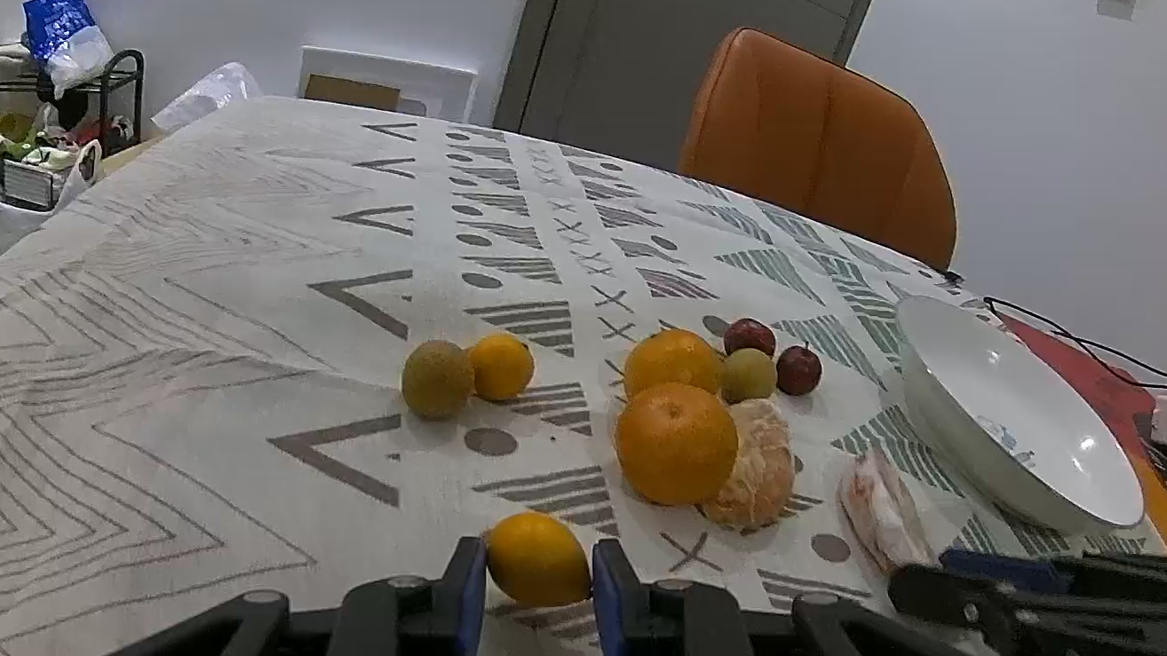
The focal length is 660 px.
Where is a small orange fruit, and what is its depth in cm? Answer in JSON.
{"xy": [674, 435], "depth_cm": 20.9}
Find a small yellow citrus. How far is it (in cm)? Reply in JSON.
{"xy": [536, 556], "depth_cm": 14.9}
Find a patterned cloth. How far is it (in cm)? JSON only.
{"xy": [156, 415], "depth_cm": 18.8}
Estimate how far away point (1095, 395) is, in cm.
52.9
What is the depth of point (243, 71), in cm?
136.1
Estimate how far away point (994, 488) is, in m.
0.276
